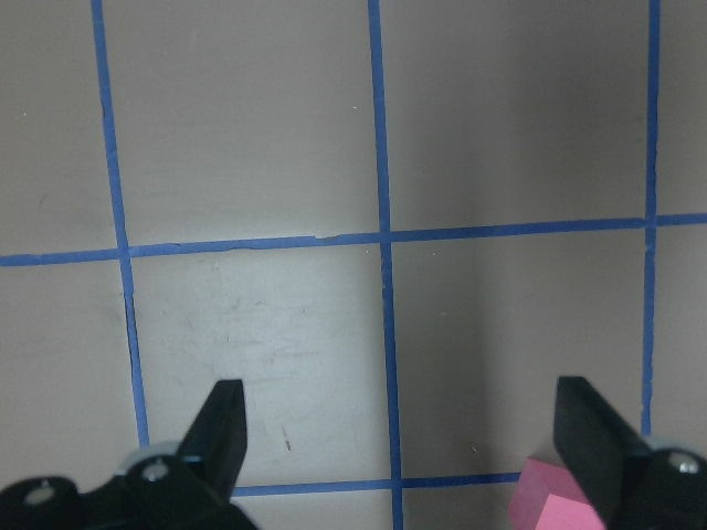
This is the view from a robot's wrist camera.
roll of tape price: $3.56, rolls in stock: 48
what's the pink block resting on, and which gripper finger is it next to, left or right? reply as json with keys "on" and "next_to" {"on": "grey tiled surface with blue lines", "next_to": "right gripper finger"}
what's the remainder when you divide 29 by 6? it's 5
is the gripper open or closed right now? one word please open
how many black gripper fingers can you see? there are two black gripper fingers.
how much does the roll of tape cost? $3.56
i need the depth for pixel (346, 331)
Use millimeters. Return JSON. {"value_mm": 477}
